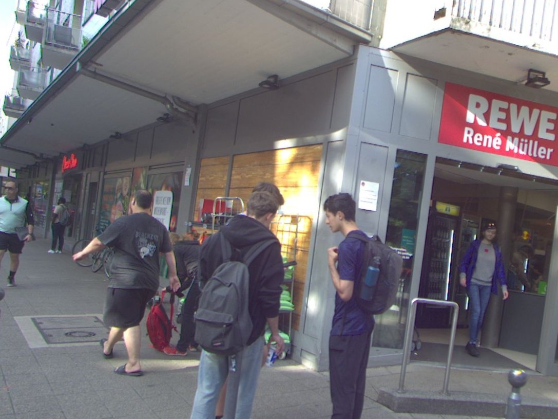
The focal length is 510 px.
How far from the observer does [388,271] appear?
314 centimetres

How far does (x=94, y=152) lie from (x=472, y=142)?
13.5m

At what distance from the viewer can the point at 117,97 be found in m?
10.0

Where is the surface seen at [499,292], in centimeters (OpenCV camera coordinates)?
(303, 109, 662)

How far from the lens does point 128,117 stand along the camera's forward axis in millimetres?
11567

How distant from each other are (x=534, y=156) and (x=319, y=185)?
101 inches

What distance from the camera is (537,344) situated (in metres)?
6.92

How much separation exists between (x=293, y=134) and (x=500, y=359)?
12.9 ft

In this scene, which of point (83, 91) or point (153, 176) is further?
point (153, 176)

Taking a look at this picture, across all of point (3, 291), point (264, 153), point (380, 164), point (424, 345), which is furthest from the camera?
point (3, 291)

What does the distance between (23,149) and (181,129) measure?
49.1 feet

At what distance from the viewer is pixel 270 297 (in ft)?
9.58

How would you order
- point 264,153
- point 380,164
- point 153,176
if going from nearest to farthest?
1. point 380,164
2. point 264,153
3. point 153,176

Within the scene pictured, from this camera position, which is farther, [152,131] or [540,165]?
[152,131]

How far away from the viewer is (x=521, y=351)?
697cm

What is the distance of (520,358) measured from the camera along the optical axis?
667 centimetres

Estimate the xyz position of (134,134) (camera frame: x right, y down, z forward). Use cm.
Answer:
(-340, -170, 1283)

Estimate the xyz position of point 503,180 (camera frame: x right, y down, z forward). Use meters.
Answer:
(3.18, -0.41, 6.92)

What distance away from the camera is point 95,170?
52.9ft

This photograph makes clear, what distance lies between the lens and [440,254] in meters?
8.73

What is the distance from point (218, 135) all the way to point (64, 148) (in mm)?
12606

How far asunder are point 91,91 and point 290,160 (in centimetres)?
519

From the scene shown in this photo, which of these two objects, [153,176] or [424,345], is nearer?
[424,345]
